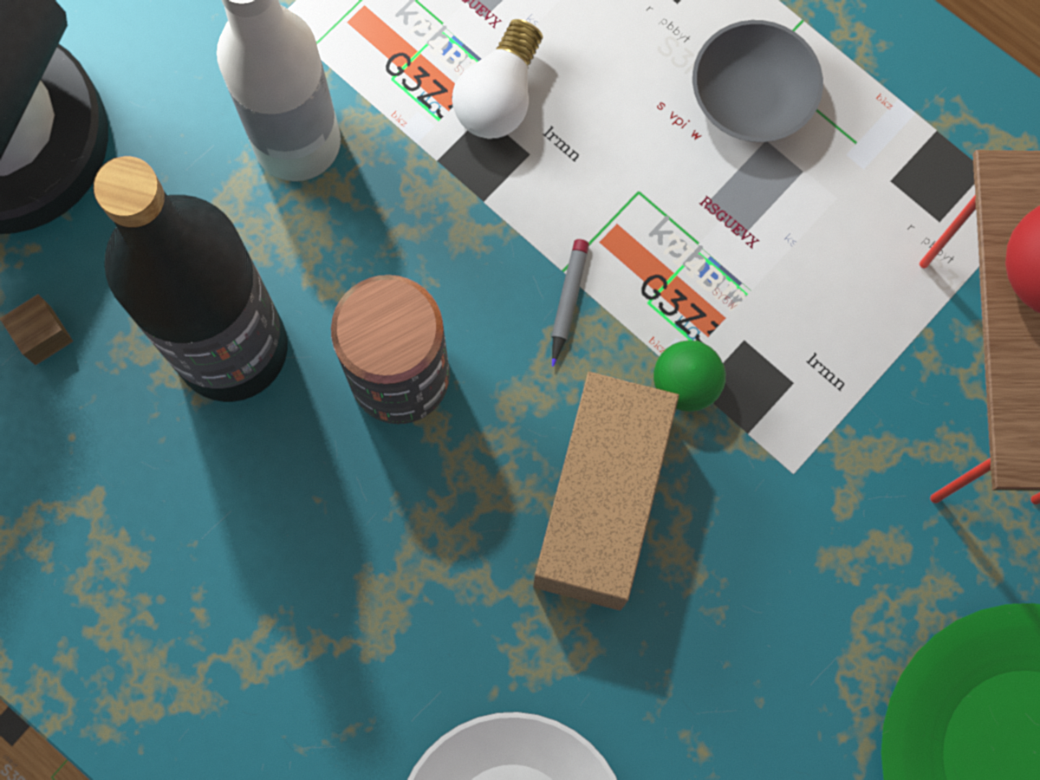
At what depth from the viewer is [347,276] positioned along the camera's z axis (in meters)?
1.072

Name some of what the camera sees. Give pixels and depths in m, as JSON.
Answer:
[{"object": "bottle", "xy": [190, 284], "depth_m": 0.849}, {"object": "bulb", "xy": [498, 84], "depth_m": 1.050}]

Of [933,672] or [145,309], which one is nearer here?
[145,309]

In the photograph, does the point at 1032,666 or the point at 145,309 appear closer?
the point at 145,309

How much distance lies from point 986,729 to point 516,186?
0.465 metres

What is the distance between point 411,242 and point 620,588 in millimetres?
282

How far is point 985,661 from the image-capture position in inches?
39.75

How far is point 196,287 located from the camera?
33.58 inches

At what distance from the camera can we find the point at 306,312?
3.498 ft

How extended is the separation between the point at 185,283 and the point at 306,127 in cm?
20.1

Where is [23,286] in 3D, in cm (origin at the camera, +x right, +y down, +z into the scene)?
(-33.1, -6.9, 106.9)

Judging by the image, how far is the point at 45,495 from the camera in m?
1.037

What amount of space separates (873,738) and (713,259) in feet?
1.075

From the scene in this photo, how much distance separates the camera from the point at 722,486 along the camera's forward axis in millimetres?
1042

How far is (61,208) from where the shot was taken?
1.068m

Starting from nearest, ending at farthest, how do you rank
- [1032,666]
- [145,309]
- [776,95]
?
[145,309] < [1032,666] < [776,95]

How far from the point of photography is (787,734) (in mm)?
1006

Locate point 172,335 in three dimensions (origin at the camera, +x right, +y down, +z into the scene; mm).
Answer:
(-193, -30, 890)
